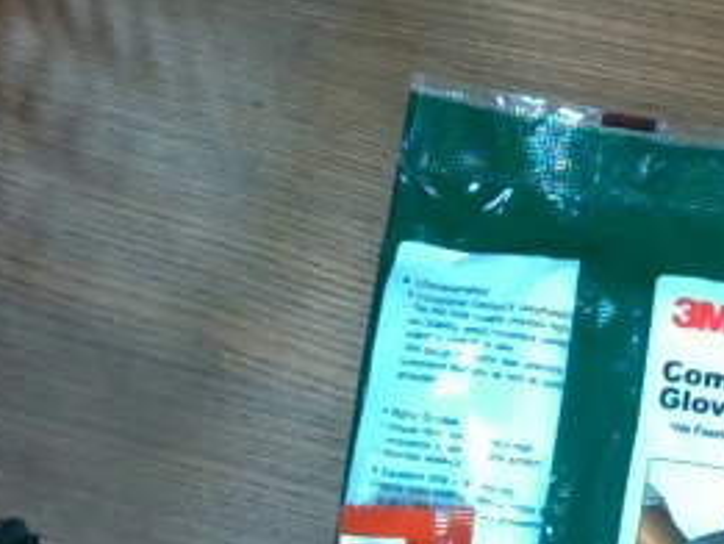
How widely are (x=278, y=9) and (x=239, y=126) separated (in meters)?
0.037

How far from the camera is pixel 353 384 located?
0.255 meters

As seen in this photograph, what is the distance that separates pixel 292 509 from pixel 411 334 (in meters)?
0.059

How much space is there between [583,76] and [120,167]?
0.446 ft

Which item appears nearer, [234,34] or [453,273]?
[453,273]

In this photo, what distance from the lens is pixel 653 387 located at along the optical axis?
0.219m

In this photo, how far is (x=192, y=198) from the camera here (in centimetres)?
27.3

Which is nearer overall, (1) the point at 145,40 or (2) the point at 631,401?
(2) the point at 631,401

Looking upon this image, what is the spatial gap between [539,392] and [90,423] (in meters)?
0.126

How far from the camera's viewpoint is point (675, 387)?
219 millimetres

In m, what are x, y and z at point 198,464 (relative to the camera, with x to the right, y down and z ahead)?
(-0.043, 0.053, 0.262)

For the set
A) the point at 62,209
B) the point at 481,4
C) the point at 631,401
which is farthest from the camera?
the point at 62,209

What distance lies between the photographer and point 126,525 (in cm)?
26.5

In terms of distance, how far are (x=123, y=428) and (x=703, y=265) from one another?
16.5 centimetres

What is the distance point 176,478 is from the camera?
263mm

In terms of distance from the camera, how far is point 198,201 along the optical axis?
0.272 metres

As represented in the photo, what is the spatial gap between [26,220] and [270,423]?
93 millimetres

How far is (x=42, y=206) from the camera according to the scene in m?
0.283

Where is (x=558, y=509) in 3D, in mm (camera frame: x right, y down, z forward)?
(50, 60, 223)

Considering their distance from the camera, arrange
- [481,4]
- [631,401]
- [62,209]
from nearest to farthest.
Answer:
1. [631,401]
2. [481,4]
3. [62,209]

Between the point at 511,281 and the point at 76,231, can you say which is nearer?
the point at 511,281

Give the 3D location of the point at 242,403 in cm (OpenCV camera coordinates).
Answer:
(-3.1, 3.6, 26.1)

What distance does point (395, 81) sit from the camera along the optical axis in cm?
26.3
